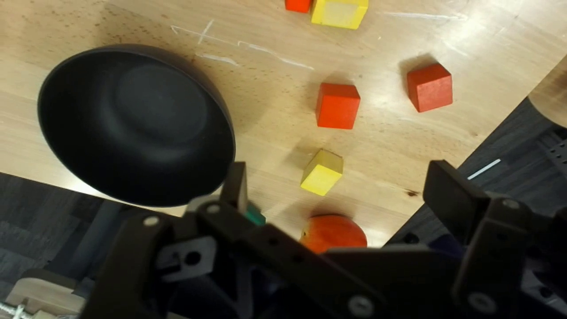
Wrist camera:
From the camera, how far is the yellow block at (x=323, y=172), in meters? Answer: 0.368 m
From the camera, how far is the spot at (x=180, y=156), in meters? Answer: 0.376 m
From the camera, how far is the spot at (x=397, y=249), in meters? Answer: 0.095 m
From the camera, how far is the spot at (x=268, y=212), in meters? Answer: 0.446 m
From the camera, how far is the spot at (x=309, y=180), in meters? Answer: 0.374 m
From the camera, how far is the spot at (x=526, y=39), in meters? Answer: 0.308 m
